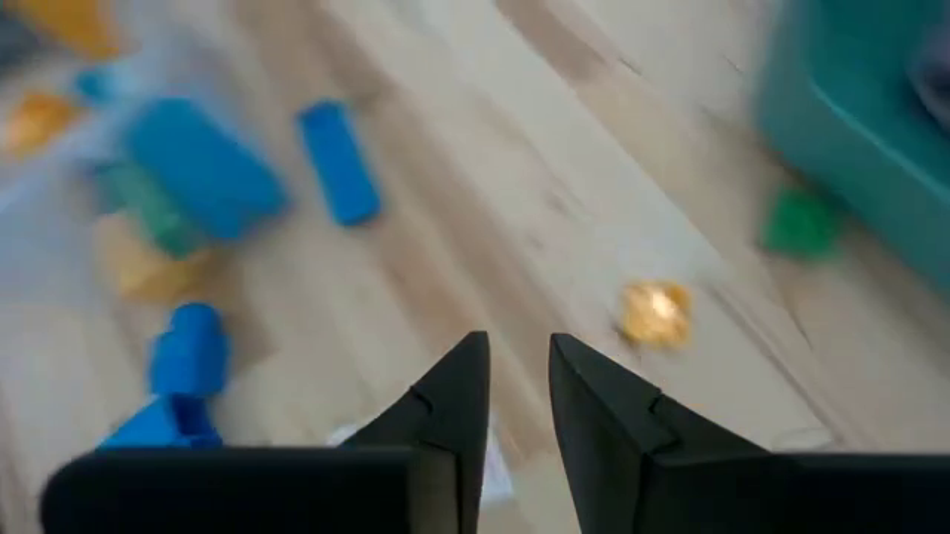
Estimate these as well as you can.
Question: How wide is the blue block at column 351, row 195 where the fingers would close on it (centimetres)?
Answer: ~3.2 centimetres

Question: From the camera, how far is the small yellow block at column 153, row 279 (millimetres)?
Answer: ~322 millimetres

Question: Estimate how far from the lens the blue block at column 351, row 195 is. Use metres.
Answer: ~0.330 metres

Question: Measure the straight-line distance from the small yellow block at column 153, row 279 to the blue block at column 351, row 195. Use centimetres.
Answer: ~14.4 centimetres

